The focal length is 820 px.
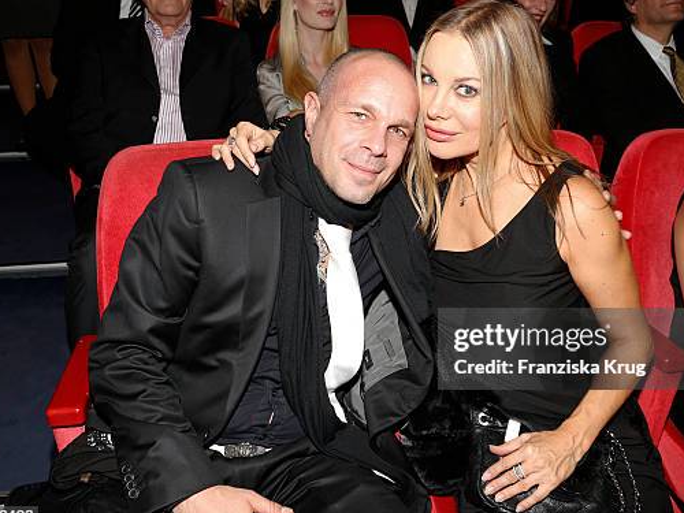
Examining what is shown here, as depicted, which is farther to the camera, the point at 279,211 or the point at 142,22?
the point at 142,22

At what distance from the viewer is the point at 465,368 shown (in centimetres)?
179

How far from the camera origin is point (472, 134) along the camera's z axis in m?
1.72

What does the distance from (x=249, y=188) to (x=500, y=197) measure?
0.56 metres

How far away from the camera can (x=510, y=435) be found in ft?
5.33

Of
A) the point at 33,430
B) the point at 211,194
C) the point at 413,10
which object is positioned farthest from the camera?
the point at 413,10

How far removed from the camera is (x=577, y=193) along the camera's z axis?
1.69 meters

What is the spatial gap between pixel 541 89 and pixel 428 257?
44 cm

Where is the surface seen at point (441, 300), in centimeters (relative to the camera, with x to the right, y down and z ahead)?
(22, 10, 182)

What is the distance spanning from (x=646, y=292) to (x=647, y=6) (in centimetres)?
173

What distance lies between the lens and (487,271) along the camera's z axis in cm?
175

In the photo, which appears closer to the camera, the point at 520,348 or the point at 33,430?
the point at 520,348

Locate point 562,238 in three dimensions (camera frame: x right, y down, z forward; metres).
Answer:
(0.46, -0.04, 1.70)

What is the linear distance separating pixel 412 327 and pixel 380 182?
0.30m

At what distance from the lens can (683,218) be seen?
184cm

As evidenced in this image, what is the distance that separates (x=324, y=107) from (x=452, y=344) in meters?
0.59

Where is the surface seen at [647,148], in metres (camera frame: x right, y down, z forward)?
(0.73, -0.26, 1.94)

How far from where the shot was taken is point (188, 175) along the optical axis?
1.60 metres

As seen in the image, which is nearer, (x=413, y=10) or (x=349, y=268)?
(x=349, y=268)

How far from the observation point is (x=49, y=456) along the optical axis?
263cm

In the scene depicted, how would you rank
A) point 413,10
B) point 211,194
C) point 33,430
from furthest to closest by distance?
point 413,10
point 33,430
point 211,194

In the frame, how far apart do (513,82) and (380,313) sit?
56 cm

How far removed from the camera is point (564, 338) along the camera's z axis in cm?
176
